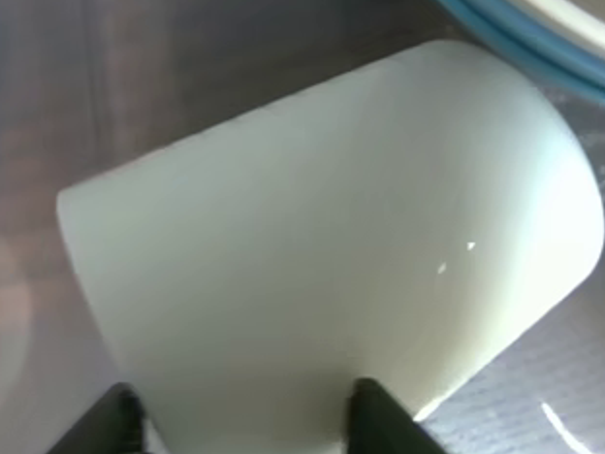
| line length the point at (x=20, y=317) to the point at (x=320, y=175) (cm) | 12.9 |
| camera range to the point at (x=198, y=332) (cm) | 8.8 |
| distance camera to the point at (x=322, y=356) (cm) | 9.4 |
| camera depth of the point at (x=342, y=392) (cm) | 9.4 |
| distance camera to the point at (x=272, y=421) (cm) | 9.0 |
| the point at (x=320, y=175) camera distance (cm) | 10.0 |
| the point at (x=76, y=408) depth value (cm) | 18.6 |
